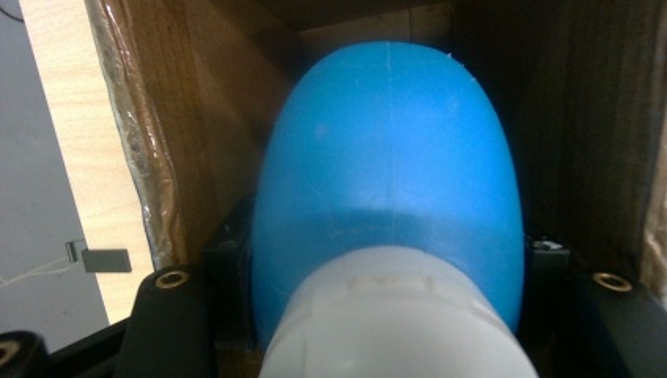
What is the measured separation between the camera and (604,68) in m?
0.070

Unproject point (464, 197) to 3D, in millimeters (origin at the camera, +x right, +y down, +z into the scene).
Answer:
(27, 2, 68)

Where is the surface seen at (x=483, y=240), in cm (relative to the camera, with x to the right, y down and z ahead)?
(3.0, 1.0, 6.8)

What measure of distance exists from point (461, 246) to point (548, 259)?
0.066ft

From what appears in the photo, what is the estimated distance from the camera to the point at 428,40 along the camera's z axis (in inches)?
8.20

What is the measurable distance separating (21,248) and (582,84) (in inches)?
54.60

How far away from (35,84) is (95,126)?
0.921 metres

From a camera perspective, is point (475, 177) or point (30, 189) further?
point (30, 189)

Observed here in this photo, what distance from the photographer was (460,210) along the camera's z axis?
0.067 m

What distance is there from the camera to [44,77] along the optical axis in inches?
10.19

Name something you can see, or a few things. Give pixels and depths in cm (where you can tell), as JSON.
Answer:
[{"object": "white cap", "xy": [397, 314]}, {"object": "blue bottle", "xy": [394, 172], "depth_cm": 6.7}]

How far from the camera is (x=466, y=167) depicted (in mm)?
69

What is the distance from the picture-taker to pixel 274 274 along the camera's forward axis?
7.2 cm

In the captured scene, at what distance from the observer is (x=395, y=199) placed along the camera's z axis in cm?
6.6

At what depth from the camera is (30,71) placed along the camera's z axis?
902mm

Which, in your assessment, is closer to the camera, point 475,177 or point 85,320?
point 475,177

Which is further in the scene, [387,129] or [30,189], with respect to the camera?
[30,189]

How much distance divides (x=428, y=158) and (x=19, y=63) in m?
1.234
